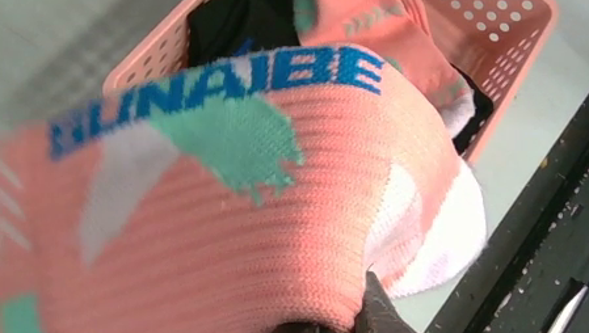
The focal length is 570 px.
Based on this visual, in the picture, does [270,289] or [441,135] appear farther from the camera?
[441,135]

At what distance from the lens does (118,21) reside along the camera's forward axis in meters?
0.44

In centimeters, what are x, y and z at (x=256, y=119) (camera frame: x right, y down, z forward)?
(-0.8, -1.0, 12.9)

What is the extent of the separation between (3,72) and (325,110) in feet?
1.14

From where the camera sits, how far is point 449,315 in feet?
1.42

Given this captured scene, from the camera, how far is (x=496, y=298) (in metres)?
0.44

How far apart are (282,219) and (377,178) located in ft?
0.07

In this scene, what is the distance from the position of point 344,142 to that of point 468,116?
0.960ft

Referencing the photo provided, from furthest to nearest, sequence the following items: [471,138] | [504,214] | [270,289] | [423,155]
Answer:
[504,214] > [471,138] > [423,155] > [270,289]

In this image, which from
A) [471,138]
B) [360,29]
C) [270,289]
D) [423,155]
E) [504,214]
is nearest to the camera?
[270,289]

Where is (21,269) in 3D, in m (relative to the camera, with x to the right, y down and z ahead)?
(-0.069, 0.027, 0.150)

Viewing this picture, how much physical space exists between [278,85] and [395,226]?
0.139ft

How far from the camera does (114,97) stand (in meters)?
0.15

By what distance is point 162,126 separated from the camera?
13.9 centimetres

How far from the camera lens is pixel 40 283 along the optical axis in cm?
14.6

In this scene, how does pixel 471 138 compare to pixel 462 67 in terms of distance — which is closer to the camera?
pixel 471 138

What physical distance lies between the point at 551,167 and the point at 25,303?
1.545 ft

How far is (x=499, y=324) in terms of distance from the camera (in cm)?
43.3

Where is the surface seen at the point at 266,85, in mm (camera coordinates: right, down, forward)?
(-6, -18, 133)

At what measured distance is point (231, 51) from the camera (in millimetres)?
384

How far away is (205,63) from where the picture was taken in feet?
1.27
